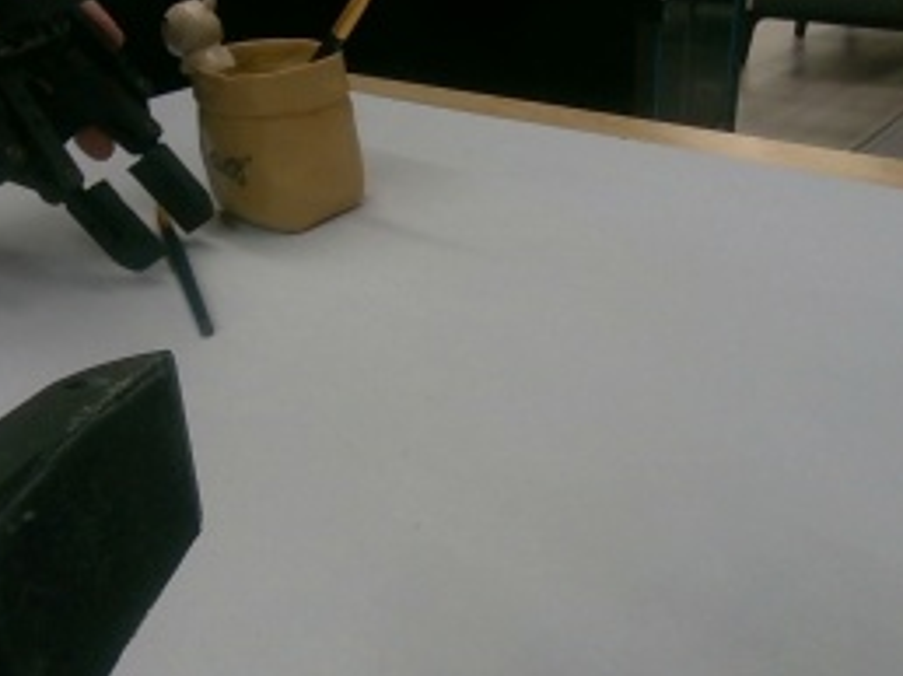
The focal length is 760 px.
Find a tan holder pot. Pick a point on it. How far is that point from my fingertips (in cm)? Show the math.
Where the fingertips would meet: pixel (577, 440), depth: about 11.2 cm
Tan holder pot: pixel (278, 131), depth: about 35.4 cm
Forward = object depth - fingertip depth = 35.4 - 11.2 = 24.2 cm
Right of the fingertips: about -12.0 cm
Down from the fingertips: about -13.0 cm
Total distance = sqrt(forward^2 + right^2 + down^2) = sqrt(24.2^2 + (-12.0)^2 + (-13.0)^2) = 30.0 cm
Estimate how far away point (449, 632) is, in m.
0.185
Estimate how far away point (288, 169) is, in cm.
36.5
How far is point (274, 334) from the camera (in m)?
0.305
